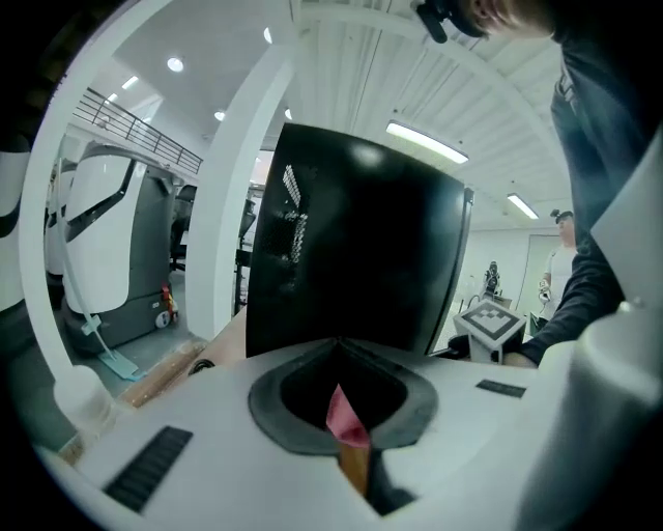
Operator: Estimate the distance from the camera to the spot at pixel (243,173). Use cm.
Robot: approximately 85.5 cm
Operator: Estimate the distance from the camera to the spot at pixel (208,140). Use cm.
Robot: approximately 472.6 cm
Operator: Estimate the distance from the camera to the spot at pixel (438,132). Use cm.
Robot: approximately 160.0 cm
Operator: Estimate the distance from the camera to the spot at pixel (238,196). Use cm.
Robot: approximately 88.2 cm
